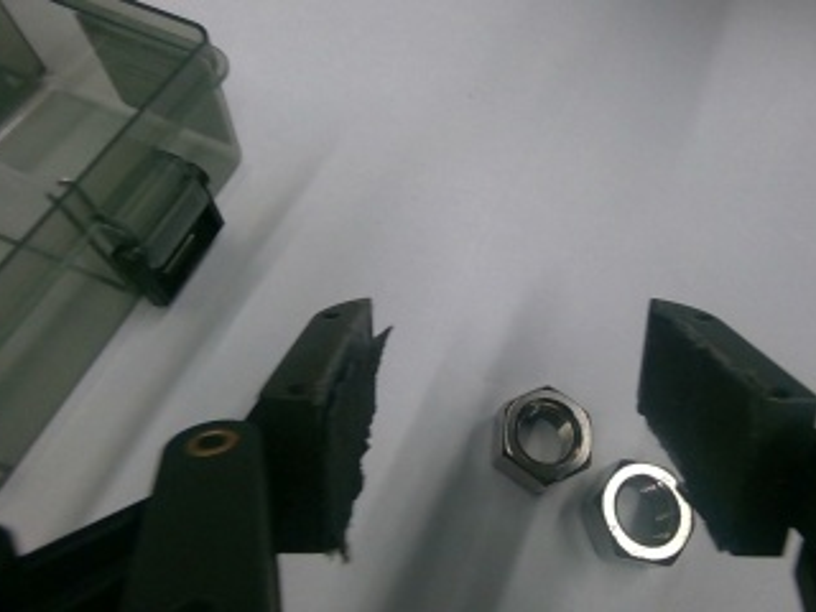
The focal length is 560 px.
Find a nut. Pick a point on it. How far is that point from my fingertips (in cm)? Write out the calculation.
Where the fingertips would meet: pixel (508, 343), depth ≈ 11.4 cm
Nut: pixel (546, 406), depth ≈ 13.0 cm
Forward = object depth − fingertip depth = 13.0 − 11.4 = 1.6 cm
Right of the fingertips ≈ 1.0 cm
Down from the fingertips ≈ 1.6 cm
Straight-line distance = √(forward² + right² + down²) = √(1.6² + 1.0² + 1.6²) = 2.5 cm
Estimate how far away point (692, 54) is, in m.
0.209
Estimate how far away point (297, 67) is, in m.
0.179
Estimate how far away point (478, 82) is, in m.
0.187
